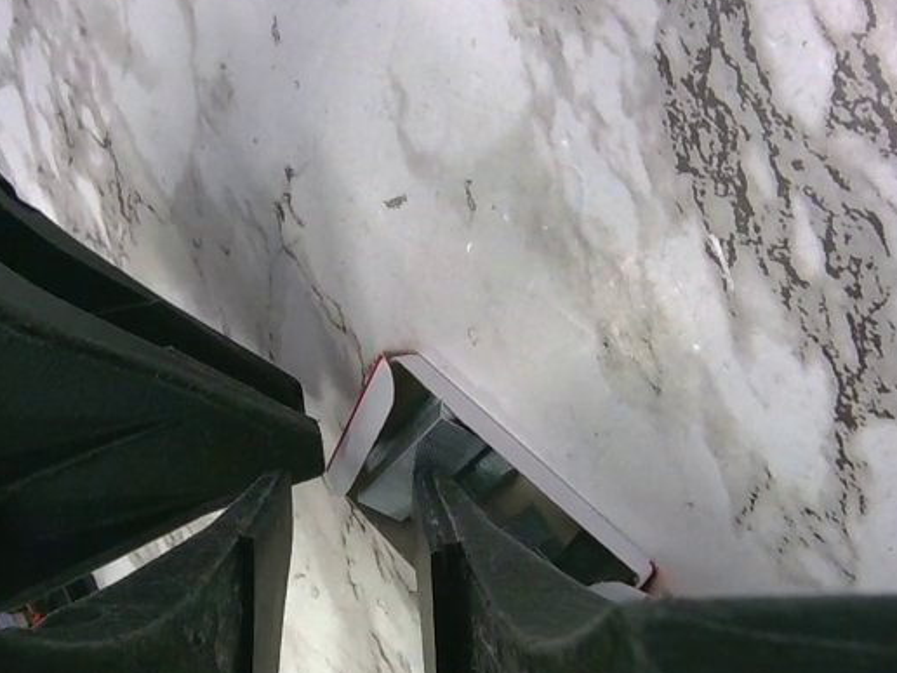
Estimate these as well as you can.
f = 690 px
Query: How far am I from the marble at pixel (630, 195), measured at the fingertips?
(A) 4 cm (B) 2 cm (C) 8 cm
Result: C
